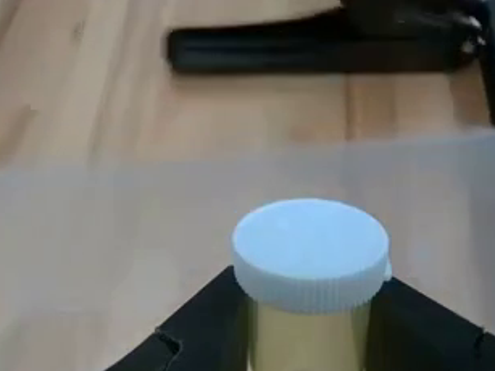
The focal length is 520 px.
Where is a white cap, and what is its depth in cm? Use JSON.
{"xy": [311, 242], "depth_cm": 8.3}
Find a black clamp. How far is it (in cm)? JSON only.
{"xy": [403, 26], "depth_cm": 22.4}
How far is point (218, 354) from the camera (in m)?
0.07
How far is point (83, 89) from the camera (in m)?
0.25
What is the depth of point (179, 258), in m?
0.20
